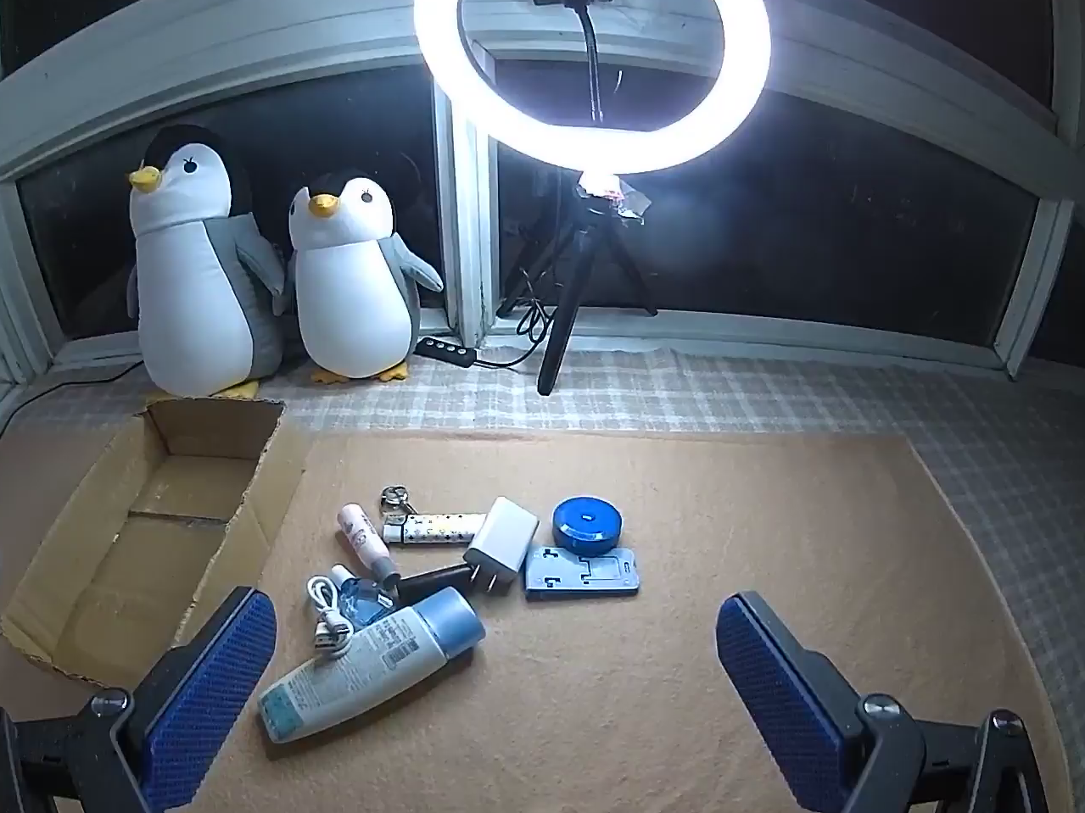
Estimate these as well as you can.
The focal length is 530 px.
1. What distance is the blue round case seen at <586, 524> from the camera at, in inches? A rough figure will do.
14in
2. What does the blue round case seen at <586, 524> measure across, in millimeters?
50mm
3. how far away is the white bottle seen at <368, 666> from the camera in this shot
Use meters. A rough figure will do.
0.27m
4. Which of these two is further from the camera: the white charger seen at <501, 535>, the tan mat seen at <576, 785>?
The white charger
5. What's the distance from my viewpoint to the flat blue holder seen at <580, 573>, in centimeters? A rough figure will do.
34cm
